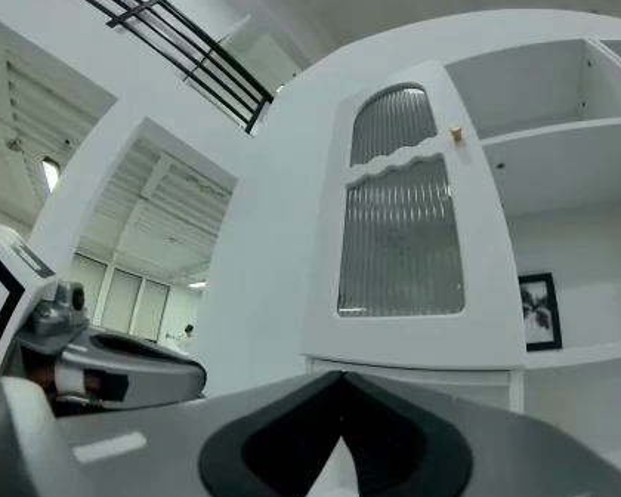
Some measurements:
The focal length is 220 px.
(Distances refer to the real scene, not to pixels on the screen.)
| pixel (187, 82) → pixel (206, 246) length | 2.28 metres. |
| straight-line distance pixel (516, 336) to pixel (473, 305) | 0.06 metres. |
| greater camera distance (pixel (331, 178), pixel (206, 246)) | Pixel (206, 246). |
